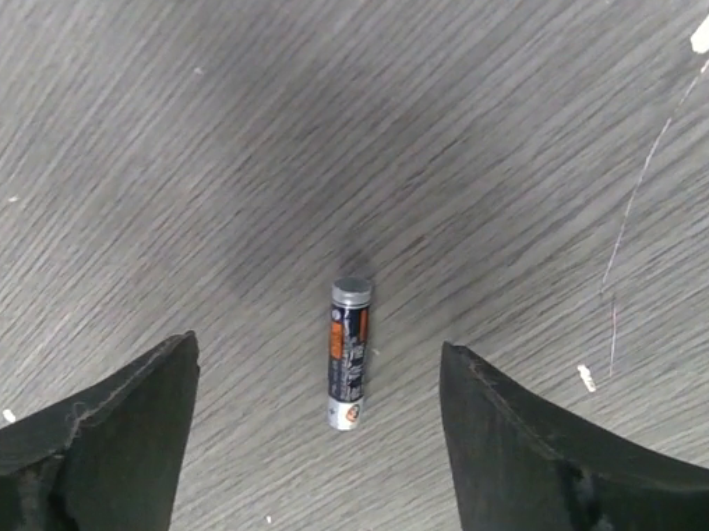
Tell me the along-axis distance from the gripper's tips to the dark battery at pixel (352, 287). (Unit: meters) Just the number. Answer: 0.015
